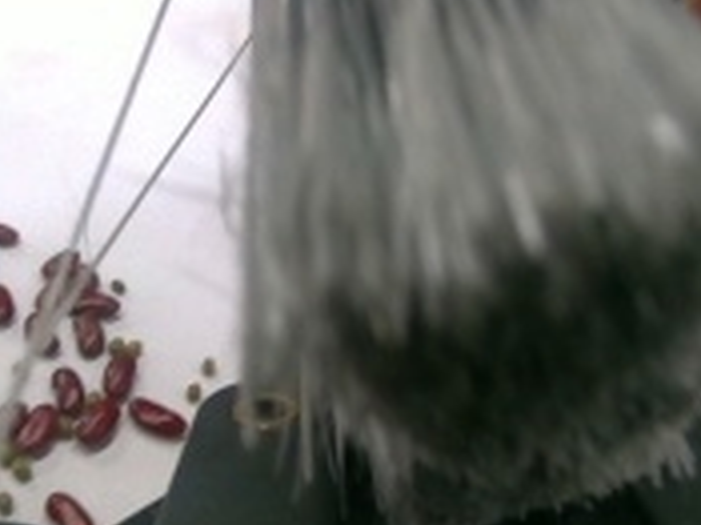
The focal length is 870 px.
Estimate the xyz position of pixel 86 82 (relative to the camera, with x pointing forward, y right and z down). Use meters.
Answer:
(0.372, -0.115, -0.078)

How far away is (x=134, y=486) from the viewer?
0.712 feet

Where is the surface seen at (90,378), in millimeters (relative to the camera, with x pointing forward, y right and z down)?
(240, -73, 32)

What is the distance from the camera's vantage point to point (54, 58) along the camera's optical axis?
38.2 cm

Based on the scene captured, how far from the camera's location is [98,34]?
0.409 m

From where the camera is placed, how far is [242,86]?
0.402 m

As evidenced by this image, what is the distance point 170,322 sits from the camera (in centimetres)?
26.6

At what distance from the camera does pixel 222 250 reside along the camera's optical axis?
0.301 m

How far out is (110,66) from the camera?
15.27 inches

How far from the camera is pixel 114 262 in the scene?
0.925 ft

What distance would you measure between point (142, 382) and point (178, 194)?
0.320ft

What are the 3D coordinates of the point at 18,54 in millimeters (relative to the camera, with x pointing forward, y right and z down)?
(377, -147, -92)

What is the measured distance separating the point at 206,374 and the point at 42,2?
0.260 metres

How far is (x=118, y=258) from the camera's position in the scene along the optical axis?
28.5cm
